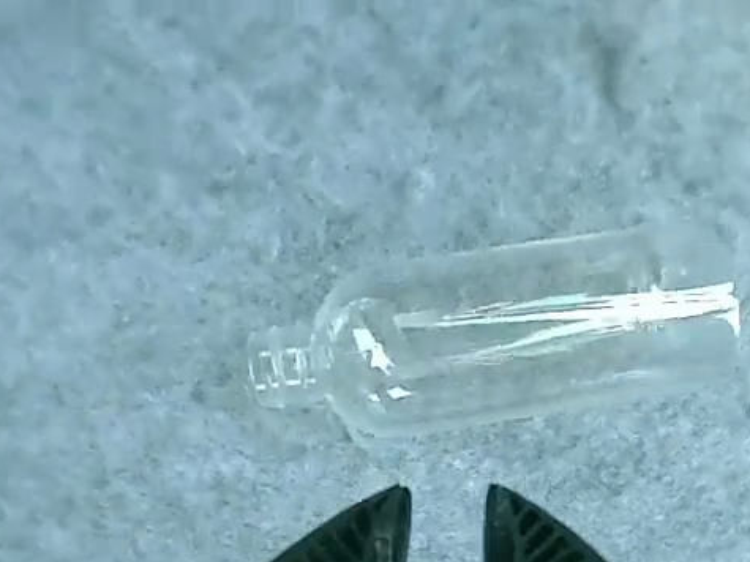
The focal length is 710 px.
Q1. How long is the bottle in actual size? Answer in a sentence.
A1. Physically, the bottle is about 5.3 inches in length.

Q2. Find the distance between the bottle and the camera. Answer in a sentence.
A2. From the viewpoint of this photo, the bottle is 7.6 inches away.

